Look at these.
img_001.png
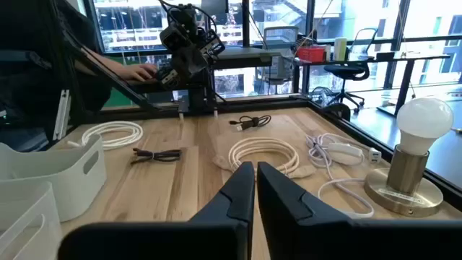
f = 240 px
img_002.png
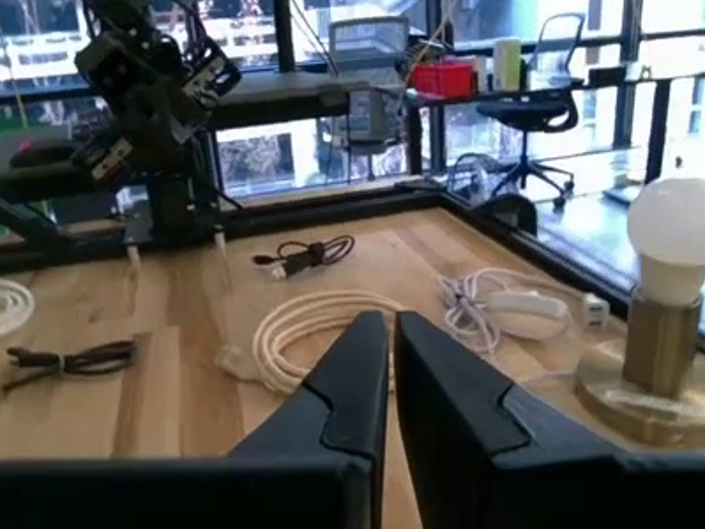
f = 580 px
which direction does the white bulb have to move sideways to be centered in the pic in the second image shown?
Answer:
left
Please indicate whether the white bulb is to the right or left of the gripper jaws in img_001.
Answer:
right
